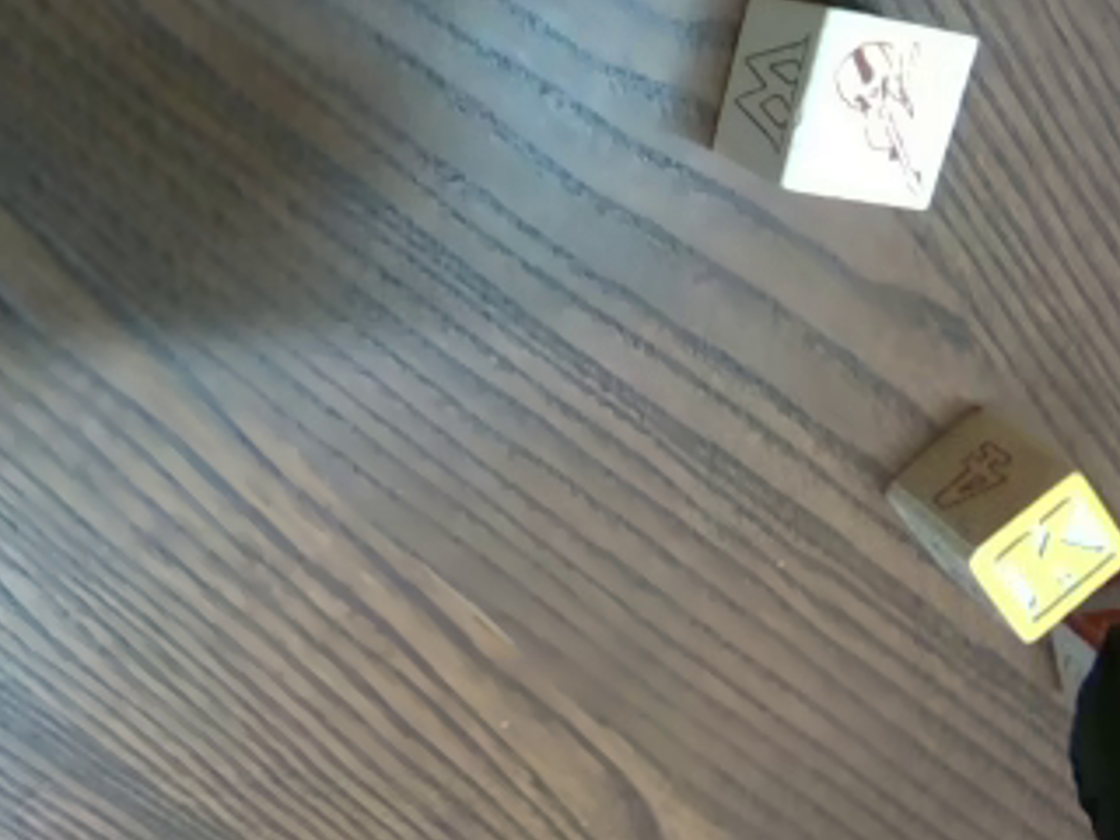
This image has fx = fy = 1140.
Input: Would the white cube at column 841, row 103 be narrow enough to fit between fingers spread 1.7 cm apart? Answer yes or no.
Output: No
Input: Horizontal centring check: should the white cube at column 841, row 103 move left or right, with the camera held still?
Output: left
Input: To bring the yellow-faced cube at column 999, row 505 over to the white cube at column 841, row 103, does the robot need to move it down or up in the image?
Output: up
